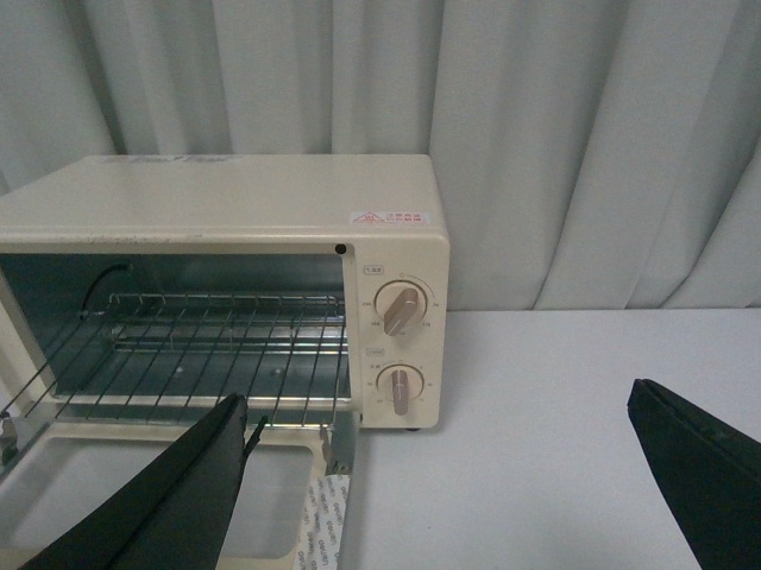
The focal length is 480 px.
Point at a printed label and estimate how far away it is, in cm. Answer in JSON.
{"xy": [360, 219], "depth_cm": 33.0}
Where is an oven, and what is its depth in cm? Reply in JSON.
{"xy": [173, 284], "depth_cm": 53.2}
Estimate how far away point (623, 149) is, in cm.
44.9
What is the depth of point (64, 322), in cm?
40.9
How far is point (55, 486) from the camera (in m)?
0.374
